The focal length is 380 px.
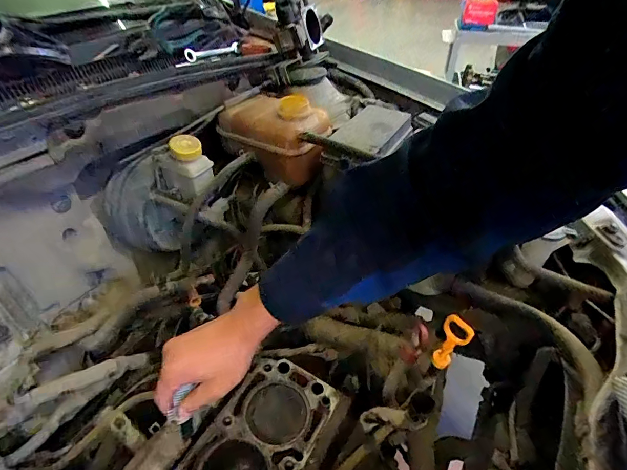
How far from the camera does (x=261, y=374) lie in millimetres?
566

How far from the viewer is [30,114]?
0.47m

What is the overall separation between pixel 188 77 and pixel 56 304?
1.498 feet

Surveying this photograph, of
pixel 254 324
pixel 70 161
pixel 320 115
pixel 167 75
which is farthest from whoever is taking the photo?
pixel 320 115

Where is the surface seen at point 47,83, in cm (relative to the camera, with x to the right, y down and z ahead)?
(-37.0, -21.2, 52.5)

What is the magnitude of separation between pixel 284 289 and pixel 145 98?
1.395ft

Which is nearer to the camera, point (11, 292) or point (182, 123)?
point (11, 292)

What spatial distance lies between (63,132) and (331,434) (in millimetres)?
557

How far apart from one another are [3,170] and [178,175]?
0.23m

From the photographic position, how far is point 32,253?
0.60 m

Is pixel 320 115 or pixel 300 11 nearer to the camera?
pixel 320 115

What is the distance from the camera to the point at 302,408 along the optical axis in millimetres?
533

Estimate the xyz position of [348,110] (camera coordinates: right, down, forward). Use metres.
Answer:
(0.077, -0.278, 0.840)

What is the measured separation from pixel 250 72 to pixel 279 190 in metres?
0.27

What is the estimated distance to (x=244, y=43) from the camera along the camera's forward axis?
2.852ft

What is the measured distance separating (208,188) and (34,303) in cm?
33.9

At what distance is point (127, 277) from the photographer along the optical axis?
0.74 m

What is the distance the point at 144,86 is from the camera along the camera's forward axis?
0.61 meters

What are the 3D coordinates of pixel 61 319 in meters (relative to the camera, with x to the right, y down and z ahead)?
(-0.449, 0.151, 0.672)

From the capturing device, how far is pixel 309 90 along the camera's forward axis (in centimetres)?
78.4

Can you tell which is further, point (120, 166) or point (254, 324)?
point (120, 166)

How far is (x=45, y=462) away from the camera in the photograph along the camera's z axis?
582 mm

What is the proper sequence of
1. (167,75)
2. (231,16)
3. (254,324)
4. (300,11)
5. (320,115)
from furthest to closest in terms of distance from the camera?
(231,16) > (300,11) > (320,115) > (167,75) > (254,324)
